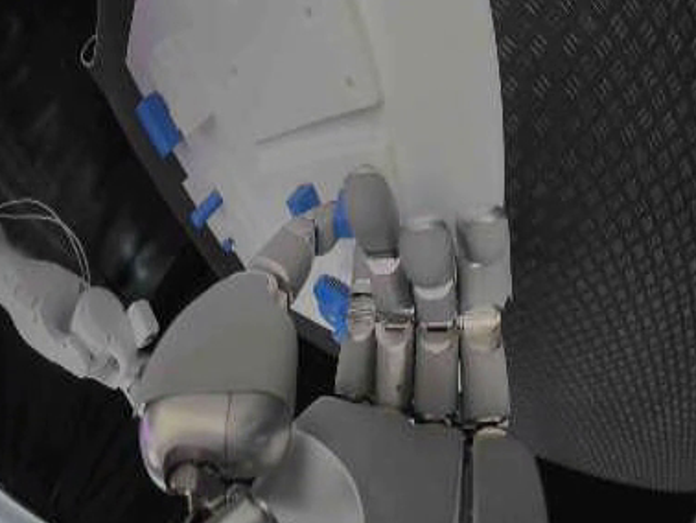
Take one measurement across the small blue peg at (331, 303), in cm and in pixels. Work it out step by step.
Real span ~ 5.0 cm
Edge pixels: (331, 275), (331, 330)
Span in the image = 330 - 275 = 55 px
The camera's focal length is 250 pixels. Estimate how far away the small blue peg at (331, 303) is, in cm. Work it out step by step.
Depth = focal length * real span / span in the image = 250 * 5.0 / 55 = 22.7 cm
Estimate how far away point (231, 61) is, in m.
0.132
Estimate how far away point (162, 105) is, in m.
0.229
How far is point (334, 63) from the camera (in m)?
0.098
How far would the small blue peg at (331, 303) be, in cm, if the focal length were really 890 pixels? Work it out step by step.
Depth = focal length * real span / span in the image = 890 * 5.0 / 55 = 80.9 cm
